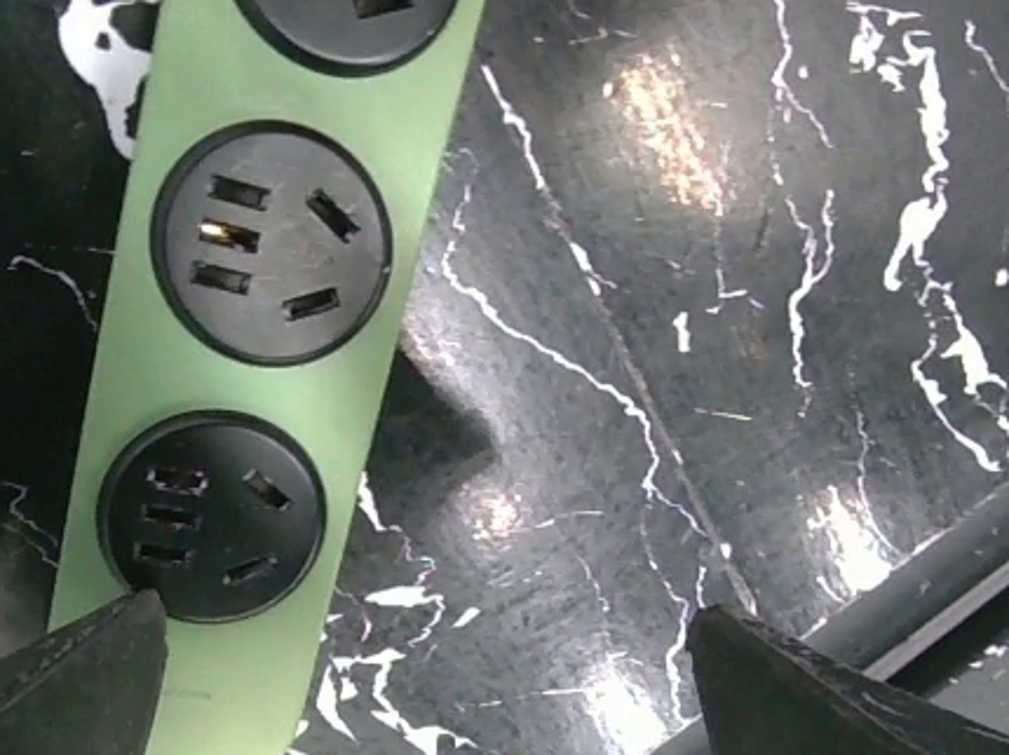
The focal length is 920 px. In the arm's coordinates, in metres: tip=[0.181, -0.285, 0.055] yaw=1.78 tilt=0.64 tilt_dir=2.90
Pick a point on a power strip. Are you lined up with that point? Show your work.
Power strip: pixel (313, 41)
Going straight down, the gripper lands at: (364, 526)
Error right in the image ~ -0.014 m
Error up in the image ~ 0.086 m
Image right, in the arm's axes = (cos(yaw), sin(yaw)) = (cos(1.78), sin(1.78)) = (-0.208, 0.978)
Image up, in the arm's axes = (-sin(yaw), cos(yaw)) = (-0.978, -0.208)
Move = error right * image right + error up * image up = -0.014 * (-0.208, 0.978) + 0.086 * (-0.978, -0.208) = (-0.081, -0.032) m
Goal = tip + move = (0.181, -0.285) + (-0.081, -0.032) = (0.100, -0.317) m
Length of the move = sqrt((-0.081)**2 + (-0.032)**2) = 0.087 m
Lined up (within 0.02 m)? 0.087 >= 0.02, so no
